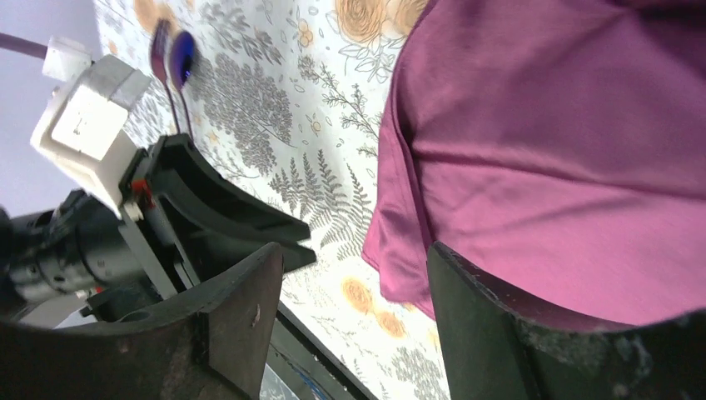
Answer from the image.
Input: If the gripper were to line up with the cloth located at (543,166), would it shift left or right?
Output: right
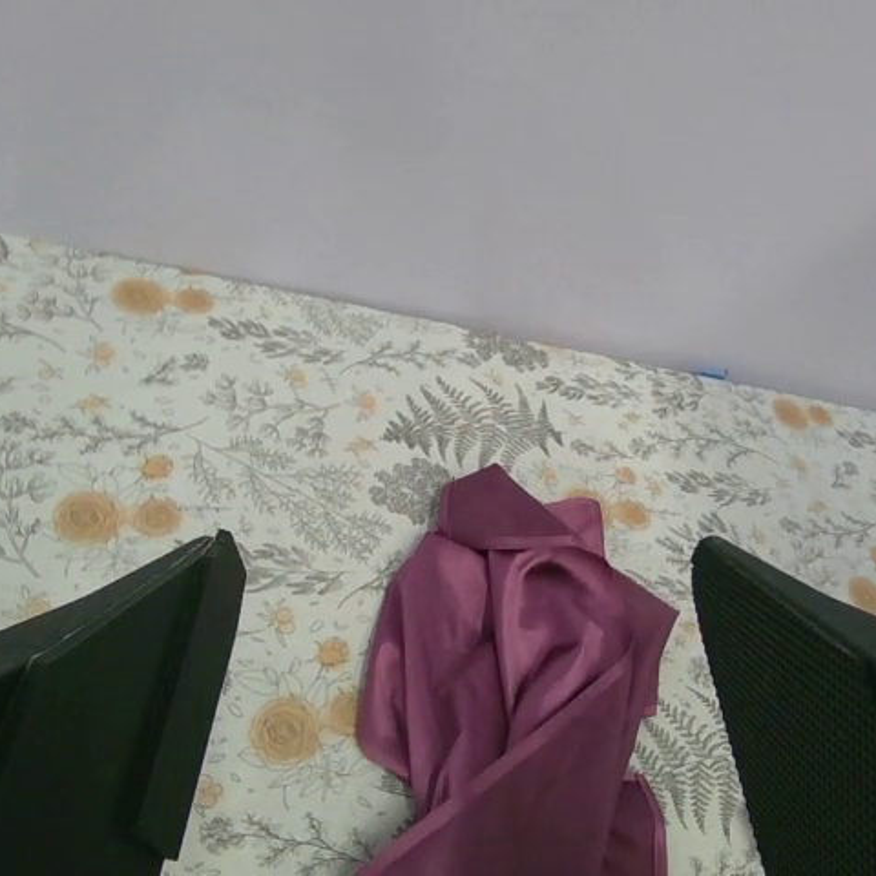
Input: If the gripper were to line up with the cloth located at (510,688), would it shift left or right?
Output: right
